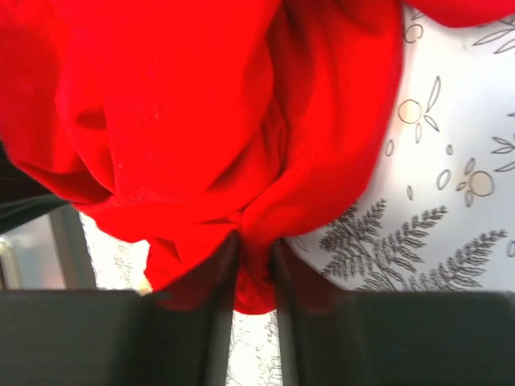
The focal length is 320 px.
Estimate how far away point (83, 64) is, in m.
0.095
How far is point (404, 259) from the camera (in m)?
0.120
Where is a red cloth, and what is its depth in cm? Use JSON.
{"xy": [190, 122], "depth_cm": 9.5}
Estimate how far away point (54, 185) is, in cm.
13.6
